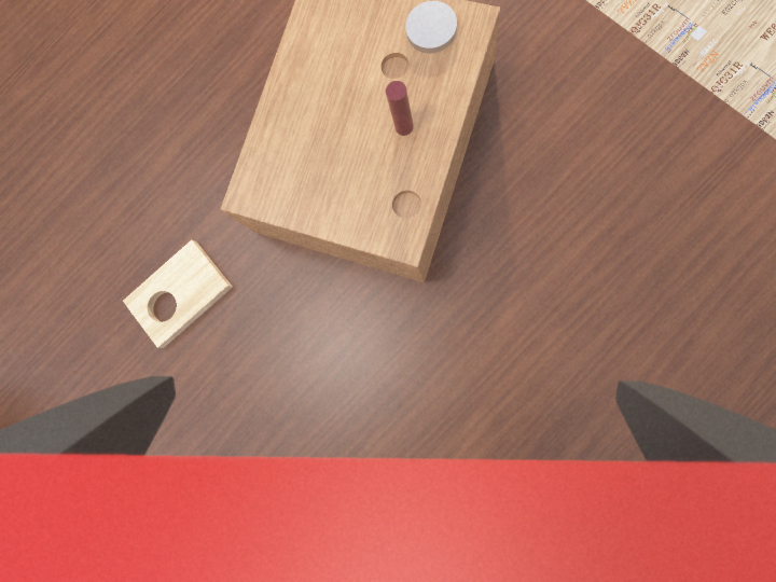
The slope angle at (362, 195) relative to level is 0 deg.
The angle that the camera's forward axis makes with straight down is 11 deg.
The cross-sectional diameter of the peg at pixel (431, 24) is 4 cm.
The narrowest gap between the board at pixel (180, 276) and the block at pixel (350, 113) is 4 cm.
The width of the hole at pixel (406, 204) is 2 cm.
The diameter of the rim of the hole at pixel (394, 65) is 2 cm.
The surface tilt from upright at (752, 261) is 90 deg.
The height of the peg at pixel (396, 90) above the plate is 5 cm.
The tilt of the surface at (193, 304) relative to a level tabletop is 0 deg.
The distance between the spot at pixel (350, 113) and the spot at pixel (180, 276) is 19 cm.
